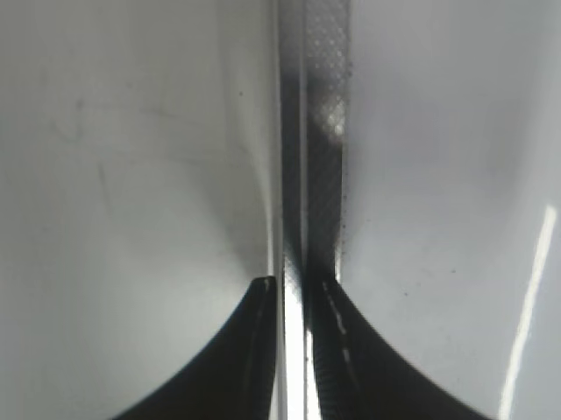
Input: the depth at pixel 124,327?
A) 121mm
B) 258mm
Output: A)
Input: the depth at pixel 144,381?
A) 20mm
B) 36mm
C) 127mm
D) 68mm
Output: C)
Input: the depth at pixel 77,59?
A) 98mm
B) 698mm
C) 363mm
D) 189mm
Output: A)
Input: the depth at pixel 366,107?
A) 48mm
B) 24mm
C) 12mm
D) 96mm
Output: D)
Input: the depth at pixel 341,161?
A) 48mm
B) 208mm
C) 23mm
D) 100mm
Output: D)
